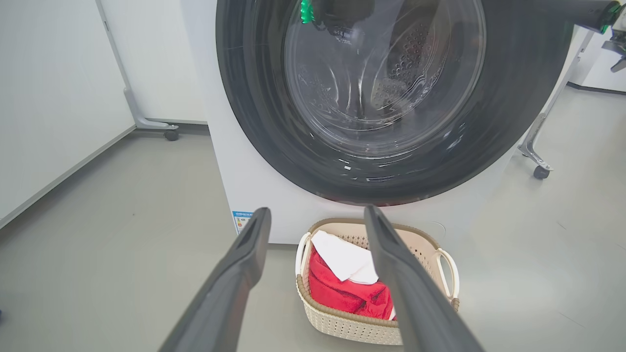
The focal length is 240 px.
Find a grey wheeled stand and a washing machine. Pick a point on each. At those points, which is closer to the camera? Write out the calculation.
Grey wheeled stand: pixel (144, 123), depth ≈ 114.9 cm
Washing machine: pixel (374, 97), depth ≈ 42.8 cm
Depths: 42.8 < 114.9
Closer to the camera: washing machine
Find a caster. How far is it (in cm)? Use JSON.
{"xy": [540, 174], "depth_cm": 94.7}
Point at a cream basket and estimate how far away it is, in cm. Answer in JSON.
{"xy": [346, 325], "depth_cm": 37.2}
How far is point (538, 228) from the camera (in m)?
0.719
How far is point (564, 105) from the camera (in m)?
1.815
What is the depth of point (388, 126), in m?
0.446
